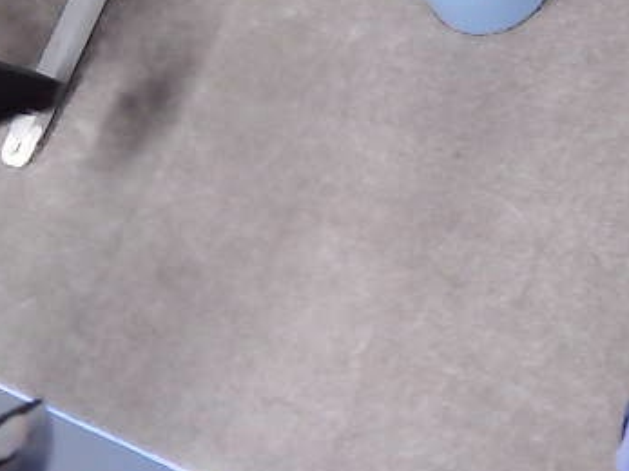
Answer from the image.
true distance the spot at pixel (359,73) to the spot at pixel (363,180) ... 0.05 metres.
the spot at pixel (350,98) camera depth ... 0.39 metres.
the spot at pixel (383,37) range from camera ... 0.39 metres.
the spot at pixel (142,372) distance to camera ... 0.38 metres.
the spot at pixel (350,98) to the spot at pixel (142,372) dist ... 0.16 metres.
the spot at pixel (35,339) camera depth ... 0.41 metres.
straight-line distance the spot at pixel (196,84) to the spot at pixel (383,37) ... 0.10 metres.
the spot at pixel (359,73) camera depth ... 0.39 metres.
